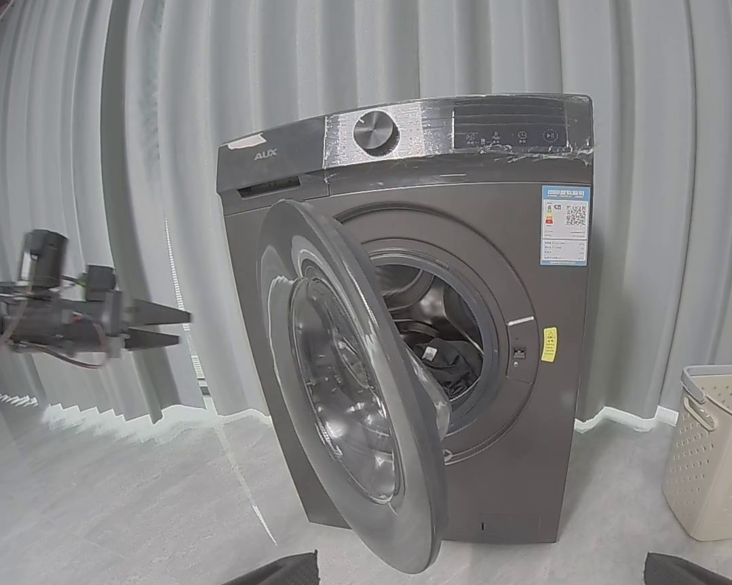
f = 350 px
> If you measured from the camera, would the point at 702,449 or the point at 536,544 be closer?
The point at 702,449 is in front.
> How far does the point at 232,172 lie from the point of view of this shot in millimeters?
Close to 608 millimeters.
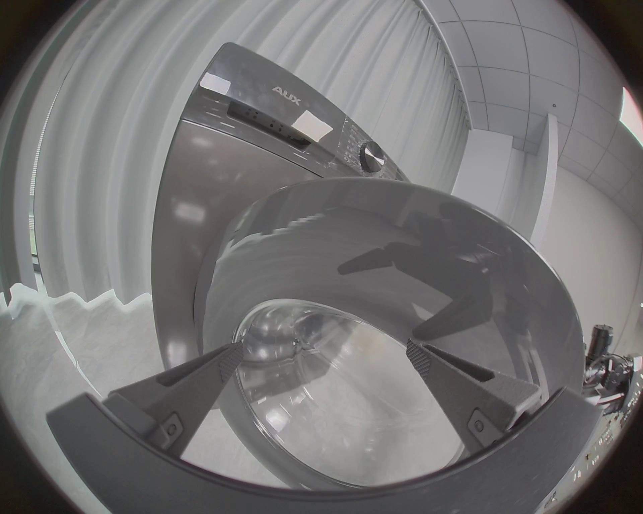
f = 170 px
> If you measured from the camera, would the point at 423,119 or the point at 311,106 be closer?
The point at 311,106 is in front.
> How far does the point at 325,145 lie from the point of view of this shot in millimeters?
Close to 236 millimeters.
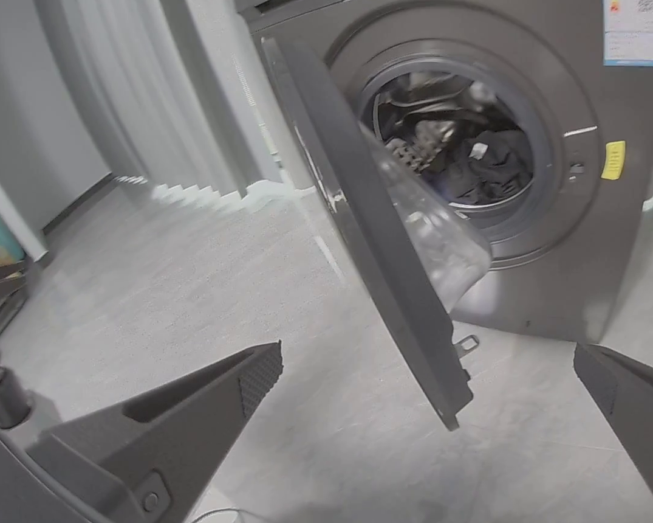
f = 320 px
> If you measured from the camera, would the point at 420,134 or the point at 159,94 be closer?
The point at 420,134 is in front.
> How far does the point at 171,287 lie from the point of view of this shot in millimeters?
Close to 1378 millimeters.
